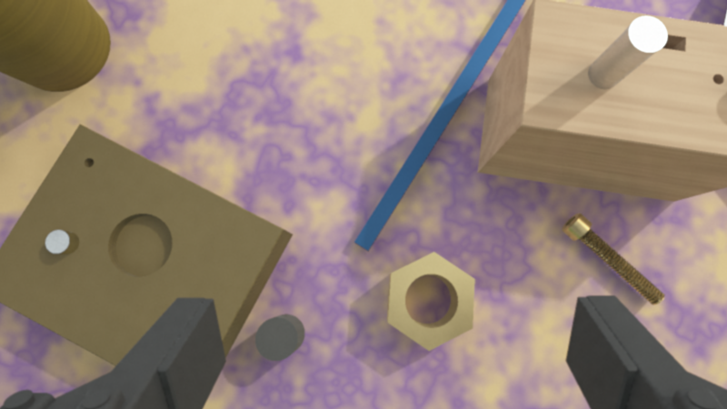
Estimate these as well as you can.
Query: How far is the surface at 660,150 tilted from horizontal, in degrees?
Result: 88
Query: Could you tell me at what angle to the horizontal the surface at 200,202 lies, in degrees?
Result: 0
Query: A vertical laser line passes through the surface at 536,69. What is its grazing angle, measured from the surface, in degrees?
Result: 90
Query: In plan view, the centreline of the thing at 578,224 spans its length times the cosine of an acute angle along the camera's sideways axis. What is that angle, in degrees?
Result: 44
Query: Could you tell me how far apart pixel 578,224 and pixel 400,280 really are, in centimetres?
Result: 9.2
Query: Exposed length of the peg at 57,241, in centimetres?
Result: 0.7
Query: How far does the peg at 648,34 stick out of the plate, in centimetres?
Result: 2.7
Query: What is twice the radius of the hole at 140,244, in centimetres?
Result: 2.9
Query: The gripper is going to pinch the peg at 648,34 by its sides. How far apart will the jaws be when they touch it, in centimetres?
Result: 1.2
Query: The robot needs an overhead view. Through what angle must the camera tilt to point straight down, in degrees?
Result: 10
